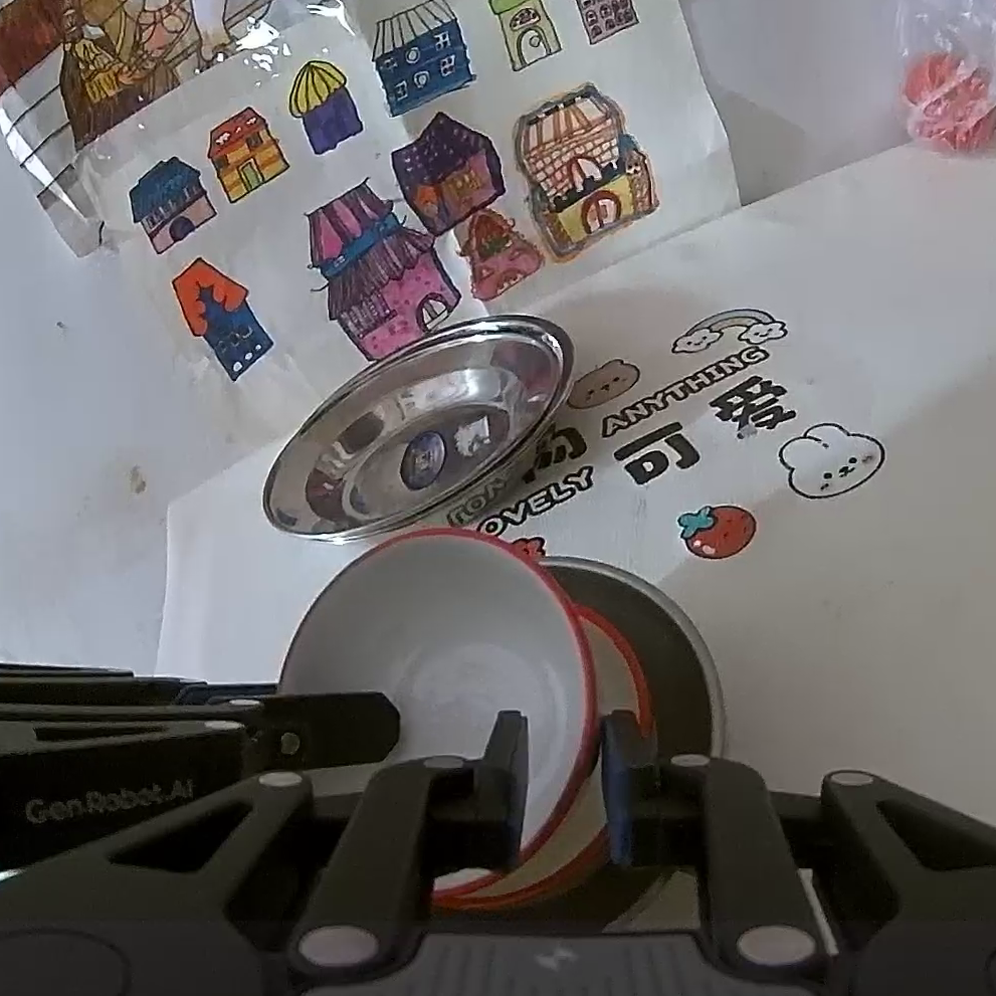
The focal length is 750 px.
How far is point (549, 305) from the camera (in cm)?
46.7
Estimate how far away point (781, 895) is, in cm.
6.3
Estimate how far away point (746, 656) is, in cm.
23.9
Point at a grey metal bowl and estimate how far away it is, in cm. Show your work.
Position in the image: (440, 425)
Endpoints: (271, 521), (572, 365)
Apparent size = √((572 − 271)² + (521 − 365)²) = 339 px
Real size ≈ 16.3 cm
Distance from the camera = focal length × real size ÷ apparent size = 750 × 16.3 ÷ 339 = 36.1 cm
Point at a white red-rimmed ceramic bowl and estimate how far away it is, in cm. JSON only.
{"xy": [440, 620], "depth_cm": 18.2}
